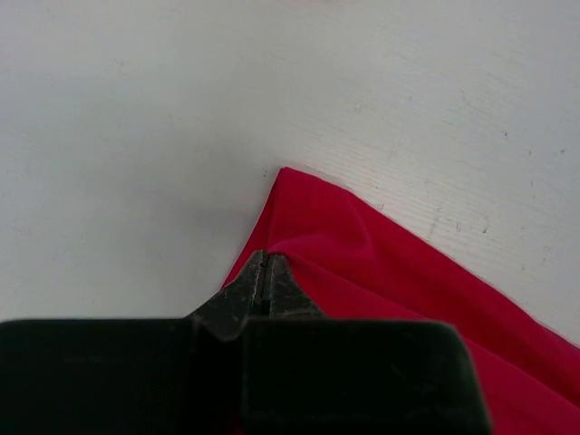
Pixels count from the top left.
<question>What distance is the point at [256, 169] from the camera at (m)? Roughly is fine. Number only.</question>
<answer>0.22</answer>
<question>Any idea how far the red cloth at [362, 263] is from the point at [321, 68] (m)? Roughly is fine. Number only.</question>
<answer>0.12</answer>
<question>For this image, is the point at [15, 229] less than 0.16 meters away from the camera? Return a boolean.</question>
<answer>false</answer>
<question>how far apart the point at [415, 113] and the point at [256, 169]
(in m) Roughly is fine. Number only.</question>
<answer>0.10</answer>
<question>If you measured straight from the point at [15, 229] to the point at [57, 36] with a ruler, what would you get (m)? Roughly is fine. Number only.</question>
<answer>0.12</answer>
